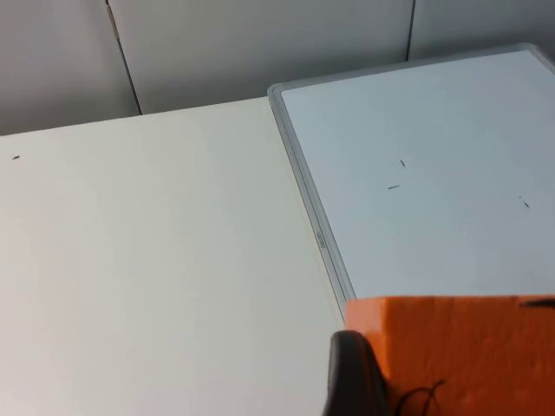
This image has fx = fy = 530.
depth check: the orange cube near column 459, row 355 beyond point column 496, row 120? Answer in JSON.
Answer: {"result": false}
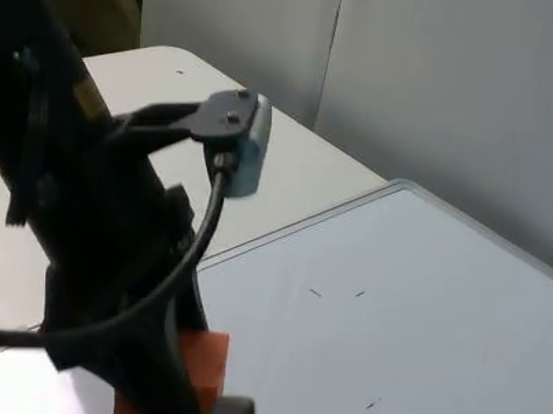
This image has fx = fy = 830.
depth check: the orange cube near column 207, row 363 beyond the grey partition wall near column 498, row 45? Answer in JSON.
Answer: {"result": false}
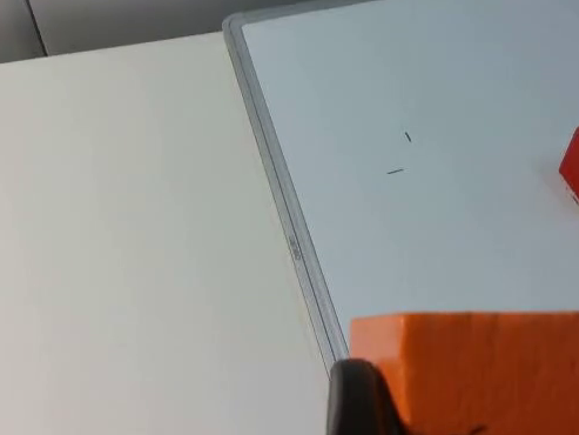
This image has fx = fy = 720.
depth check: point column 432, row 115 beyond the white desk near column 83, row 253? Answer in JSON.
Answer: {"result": true}
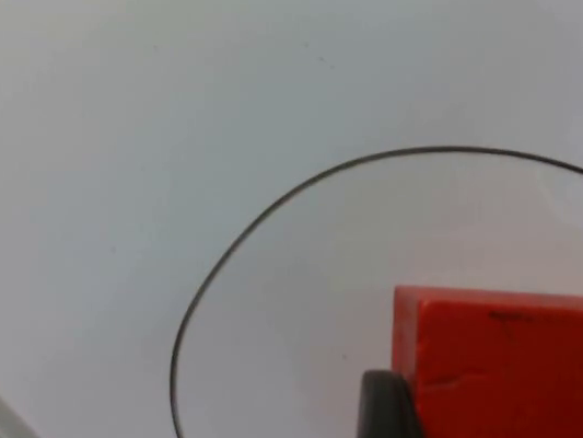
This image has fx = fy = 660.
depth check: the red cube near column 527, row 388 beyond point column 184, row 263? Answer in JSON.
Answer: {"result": false}
